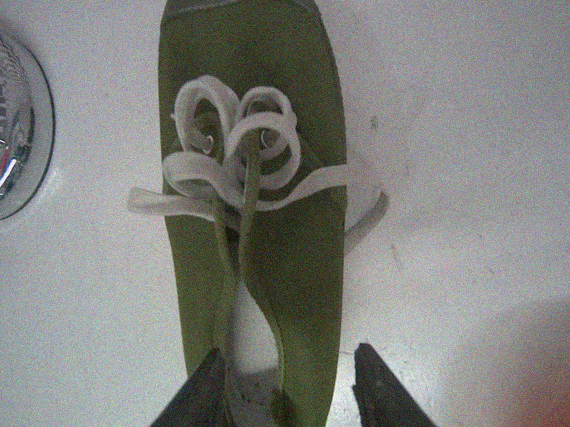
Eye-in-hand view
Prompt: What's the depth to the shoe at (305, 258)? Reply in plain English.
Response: About 12.4 centimeters.

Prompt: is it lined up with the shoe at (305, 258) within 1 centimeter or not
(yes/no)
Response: no

